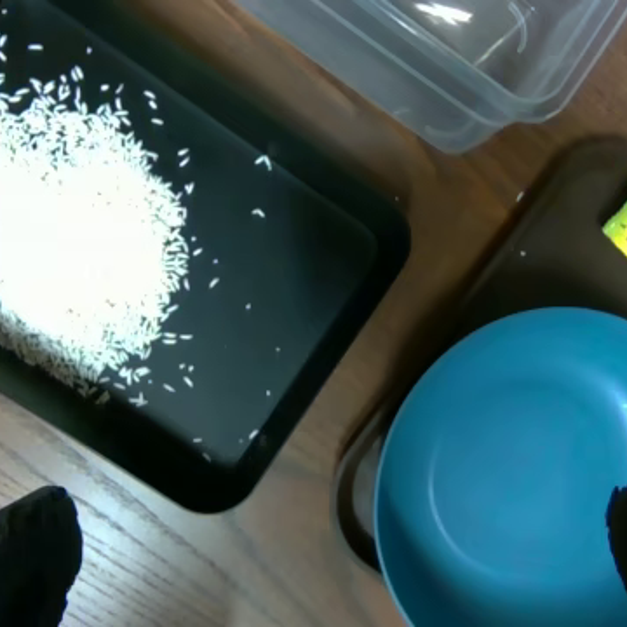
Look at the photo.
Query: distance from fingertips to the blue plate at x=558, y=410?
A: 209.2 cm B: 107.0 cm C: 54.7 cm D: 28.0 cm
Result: D
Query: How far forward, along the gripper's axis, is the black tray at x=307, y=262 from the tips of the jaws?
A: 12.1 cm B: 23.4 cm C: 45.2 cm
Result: B
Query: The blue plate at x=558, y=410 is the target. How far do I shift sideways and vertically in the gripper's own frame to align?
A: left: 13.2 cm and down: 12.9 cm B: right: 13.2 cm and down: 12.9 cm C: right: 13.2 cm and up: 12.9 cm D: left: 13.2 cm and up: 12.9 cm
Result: B
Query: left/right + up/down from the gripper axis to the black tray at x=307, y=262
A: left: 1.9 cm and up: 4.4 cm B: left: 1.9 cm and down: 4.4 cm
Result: B
